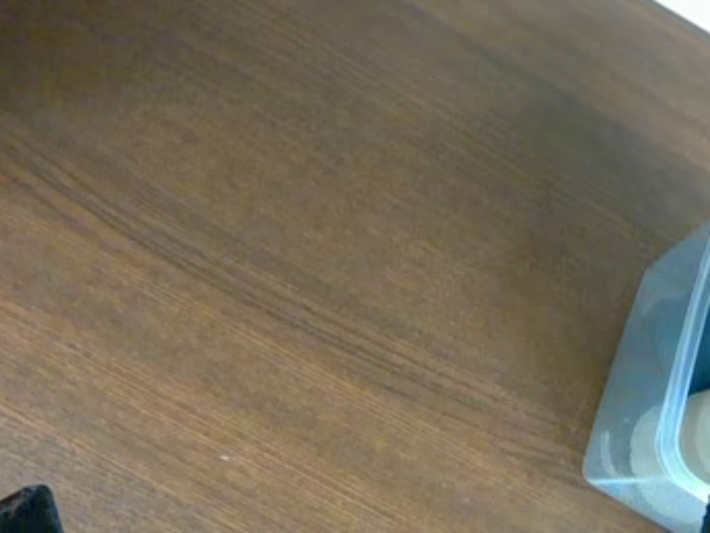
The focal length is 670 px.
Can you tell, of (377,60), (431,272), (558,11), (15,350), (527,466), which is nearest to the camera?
(15,350)

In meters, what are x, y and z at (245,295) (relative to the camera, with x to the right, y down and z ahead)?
(-0.061, 0.016, 0.382)

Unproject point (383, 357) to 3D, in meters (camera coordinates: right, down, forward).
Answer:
(0.017, 0.052, 0.385)

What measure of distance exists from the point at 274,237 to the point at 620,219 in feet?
0.800

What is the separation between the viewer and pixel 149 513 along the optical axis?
327 mm

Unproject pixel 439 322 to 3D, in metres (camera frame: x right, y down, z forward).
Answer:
(0.051, 0.034, 0.402)

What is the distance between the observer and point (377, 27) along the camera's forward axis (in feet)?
1.583

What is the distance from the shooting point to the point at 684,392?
0.307 meters

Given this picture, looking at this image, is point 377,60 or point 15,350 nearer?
point 15,350

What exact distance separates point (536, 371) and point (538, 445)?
1.77 inches

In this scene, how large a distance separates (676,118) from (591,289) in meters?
0.183

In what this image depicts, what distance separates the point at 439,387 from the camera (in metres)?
0.385

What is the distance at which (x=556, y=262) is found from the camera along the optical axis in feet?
1.435

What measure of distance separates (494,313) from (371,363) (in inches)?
3.42

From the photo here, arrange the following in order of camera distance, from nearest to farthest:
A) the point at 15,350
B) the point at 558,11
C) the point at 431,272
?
the point at 15,350, the point at 431,272, the point at 558,11

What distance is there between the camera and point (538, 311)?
1.377 ft

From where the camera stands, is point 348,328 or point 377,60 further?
point 377,60

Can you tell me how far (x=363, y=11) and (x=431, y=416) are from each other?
0.960 feet

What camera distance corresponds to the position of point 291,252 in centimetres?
39.9

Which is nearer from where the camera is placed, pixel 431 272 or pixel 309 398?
pixel 309 398

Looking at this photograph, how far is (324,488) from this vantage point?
350mm

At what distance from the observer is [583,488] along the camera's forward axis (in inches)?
14.96

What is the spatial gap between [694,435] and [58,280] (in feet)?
1.128
